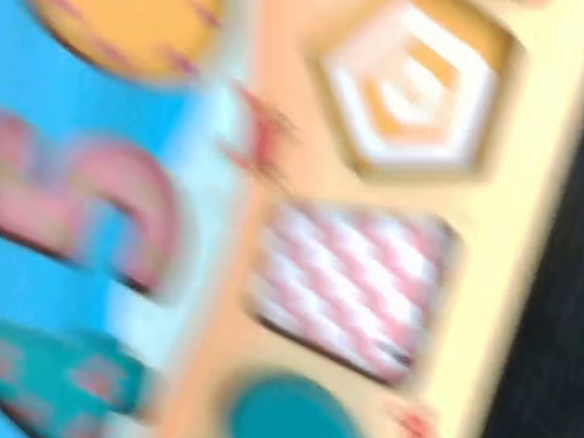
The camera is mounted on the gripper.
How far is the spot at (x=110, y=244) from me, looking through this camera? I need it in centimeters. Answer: 18 centimeters.
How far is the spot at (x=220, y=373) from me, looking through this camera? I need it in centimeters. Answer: 19 centimeters.
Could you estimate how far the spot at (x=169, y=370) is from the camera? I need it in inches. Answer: 7 inches.
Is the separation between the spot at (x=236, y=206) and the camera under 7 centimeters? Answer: Nope.
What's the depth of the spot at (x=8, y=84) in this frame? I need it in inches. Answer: 7 inches.
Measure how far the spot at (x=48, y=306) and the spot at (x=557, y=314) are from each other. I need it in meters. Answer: 0.09 meters.
